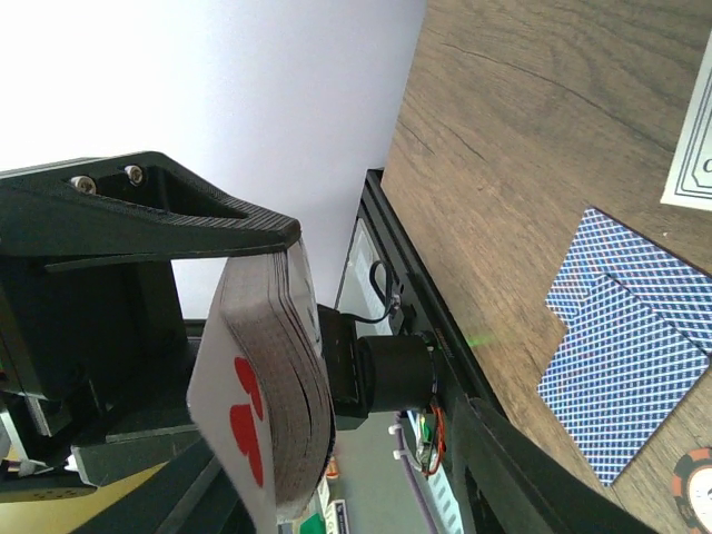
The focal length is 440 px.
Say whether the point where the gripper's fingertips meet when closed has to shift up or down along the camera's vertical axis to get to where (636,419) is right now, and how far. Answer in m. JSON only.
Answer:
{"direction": "down", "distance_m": 0.034}

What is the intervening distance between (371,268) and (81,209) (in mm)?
433

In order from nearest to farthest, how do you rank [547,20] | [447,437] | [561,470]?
[561,470], [547,20], [447,437]

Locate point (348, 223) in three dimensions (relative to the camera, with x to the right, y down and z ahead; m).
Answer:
(-0.007, -0.064, 0.639)

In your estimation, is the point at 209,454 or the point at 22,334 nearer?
the point at 209,454

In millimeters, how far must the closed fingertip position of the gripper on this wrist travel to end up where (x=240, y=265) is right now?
51

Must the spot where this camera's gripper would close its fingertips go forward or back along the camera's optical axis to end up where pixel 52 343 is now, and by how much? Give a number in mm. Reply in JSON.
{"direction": "forward", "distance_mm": 39}

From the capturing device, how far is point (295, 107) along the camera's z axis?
0.52 metres

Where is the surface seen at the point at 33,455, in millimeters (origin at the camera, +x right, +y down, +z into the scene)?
(-113, 67, 152)

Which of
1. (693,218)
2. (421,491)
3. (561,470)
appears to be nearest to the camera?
(561,470)

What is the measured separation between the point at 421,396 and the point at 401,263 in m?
0.16

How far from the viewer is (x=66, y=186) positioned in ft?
0.39

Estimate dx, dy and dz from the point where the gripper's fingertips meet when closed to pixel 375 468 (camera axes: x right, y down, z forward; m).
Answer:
(0.024, 0.207, 0.421)

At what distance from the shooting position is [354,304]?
62.1cm

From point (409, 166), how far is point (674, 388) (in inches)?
12.71

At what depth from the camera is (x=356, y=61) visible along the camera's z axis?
0.50m

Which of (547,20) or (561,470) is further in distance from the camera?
(547,20)

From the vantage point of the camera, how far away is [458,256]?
35.0cm

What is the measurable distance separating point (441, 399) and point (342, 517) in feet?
1.24

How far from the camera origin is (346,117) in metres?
0.54

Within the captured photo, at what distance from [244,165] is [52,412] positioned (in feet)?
1.45

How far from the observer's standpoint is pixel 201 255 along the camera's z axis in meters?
0.12

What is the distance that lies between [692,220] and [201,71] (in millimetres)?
469

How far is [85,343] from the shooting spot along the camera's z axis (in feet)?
0.48

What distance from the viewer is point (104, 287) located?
0.15 m

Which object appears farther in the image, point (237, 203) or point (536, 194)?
point (536, 194)

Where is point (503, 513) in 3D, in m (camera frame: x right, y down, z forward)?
(0.024, 0.040, 0.070)
